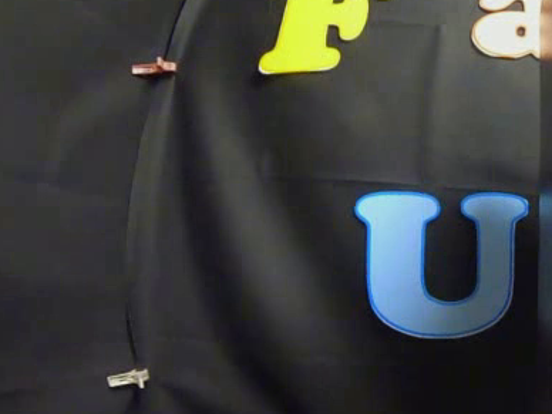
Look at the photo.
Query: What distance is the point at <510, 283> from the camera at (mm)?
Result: about 676 mm
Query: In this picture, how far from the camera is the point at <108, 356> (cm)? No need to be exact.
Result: about 82 cm
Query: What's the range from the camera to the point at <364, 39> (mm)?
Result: about 857 mm
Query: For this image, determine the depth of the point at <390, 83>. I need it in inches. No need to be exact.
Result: about 32 in
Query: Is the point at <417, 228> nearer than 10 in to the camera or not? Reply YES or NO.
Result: NO
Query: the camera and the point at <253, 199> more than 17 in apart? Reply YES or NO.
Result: YES
